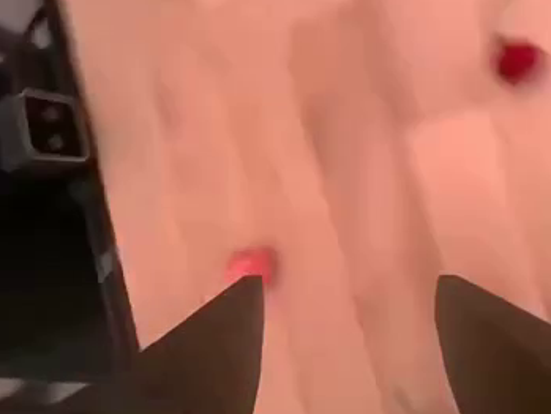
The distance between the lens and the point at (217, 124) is 12.2 inches.
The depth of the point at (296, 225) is 11.3 inches.
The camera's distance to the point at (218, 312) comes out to 3.4 inches.
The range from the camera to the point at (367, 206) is 10.6 inches.
